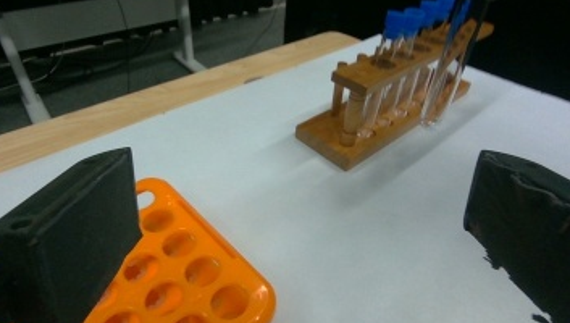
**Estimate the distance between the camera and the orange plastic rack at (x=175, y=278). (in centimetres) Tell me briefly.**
Estimated at 17.4 cm.

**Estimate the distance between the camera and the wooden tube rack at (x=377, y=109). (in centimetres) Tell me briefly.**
Estimated at 32.3 cm.

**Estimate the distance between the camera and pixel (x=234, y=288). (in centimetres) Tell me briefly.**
Estimated at 17.4 cm.

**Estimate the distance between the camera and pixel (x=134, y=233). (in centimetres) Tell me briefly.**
Estimated at 8.7 cm.

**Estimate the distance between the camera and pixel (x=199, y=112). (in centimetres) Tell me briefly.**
Estimated at 37.9 cm.

